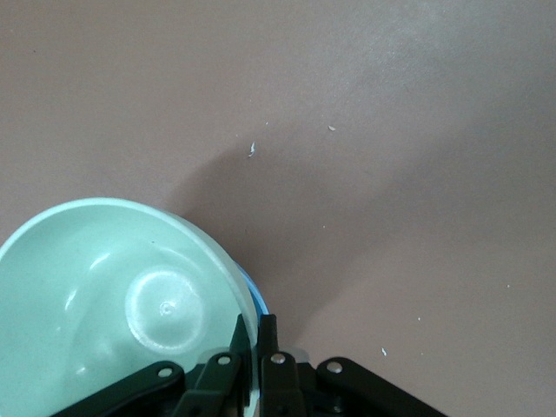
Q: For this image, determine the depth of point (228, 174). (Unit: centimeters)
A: about 24.9 cm
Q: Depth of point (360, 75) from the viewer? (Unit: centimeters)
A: about 23.7 cm
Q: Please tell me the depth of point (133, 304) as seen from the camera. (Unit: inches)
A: about 7.5 in
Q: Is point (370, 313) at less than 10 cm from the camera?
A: nope
